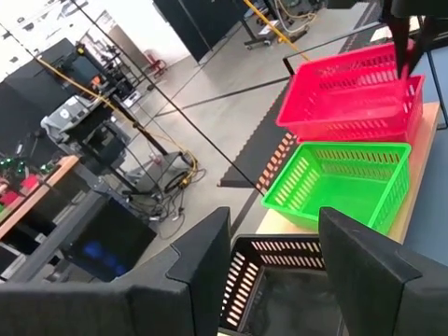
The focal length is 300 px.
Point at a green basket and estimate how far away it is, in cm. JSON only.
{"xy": [347, 176], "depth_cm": 41.9}
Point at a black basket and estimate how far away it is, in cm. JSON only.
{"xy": [278, 302], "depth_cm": 34.8}
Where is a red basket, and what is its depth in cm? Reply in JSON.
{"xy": [349, 103], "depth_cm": 45.6}
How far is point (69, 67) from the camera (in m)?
2.616
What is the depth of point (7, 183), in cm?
247.1
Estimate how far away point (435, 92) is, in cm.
50.9
